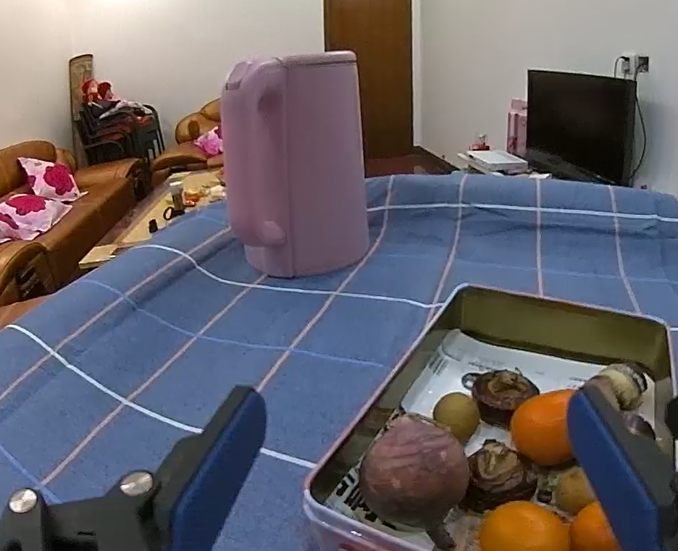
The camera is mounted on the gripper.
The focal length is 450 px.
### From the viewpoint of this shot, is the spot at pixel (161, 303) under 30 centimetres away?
nope

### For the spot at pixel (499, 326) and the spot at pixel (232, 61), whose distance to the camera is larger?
the spot at pixel (232, 61)

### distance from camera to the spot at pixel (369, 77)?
408.2 centimetres

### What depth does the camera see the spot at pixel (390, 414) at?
23.3 centimetres

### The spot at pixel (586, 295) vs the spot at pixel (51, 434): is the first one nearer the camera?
nope

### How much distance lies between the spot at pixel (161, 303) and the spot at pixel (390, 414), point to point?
24.7 centimetres

